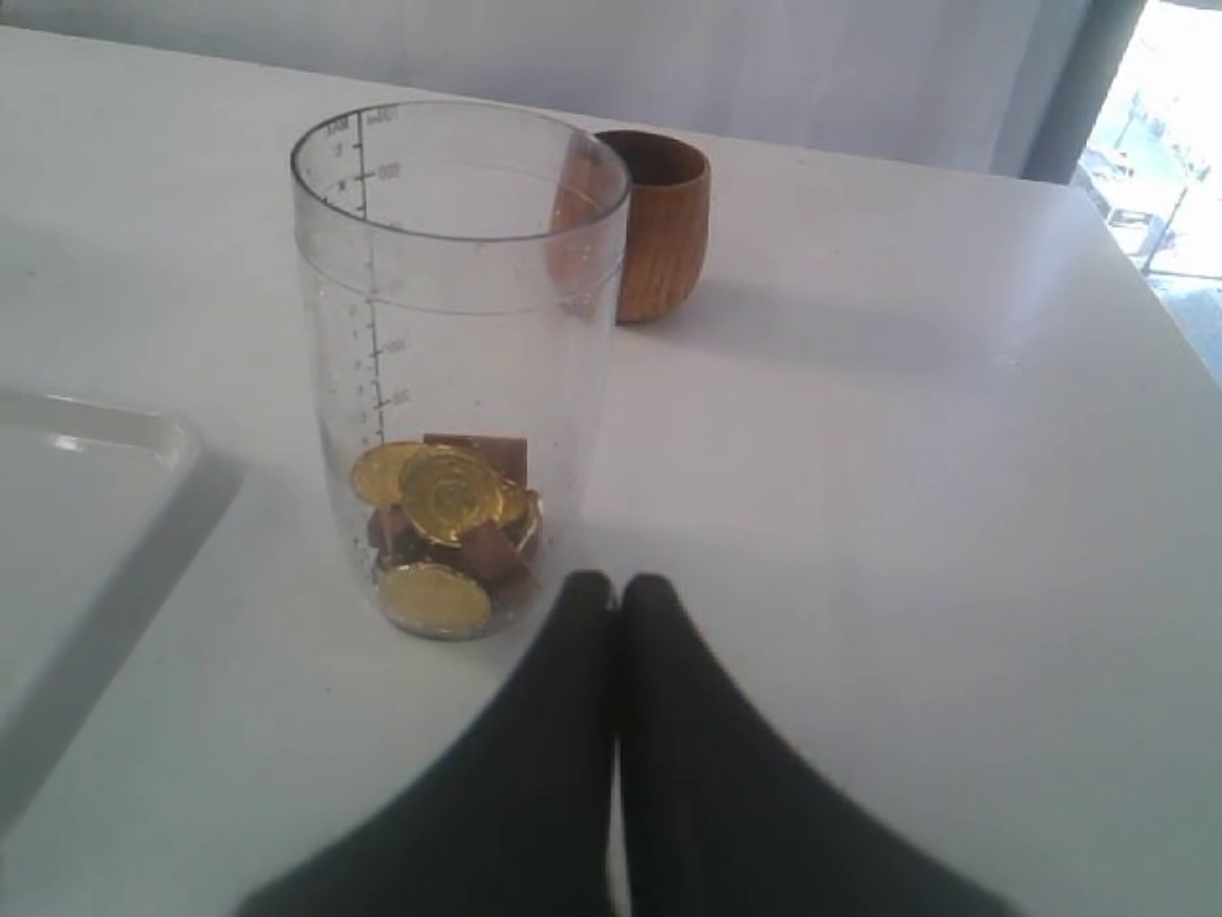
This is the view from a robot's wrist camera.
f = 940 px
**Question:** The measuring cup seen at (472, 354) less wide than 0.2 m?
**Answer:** yes

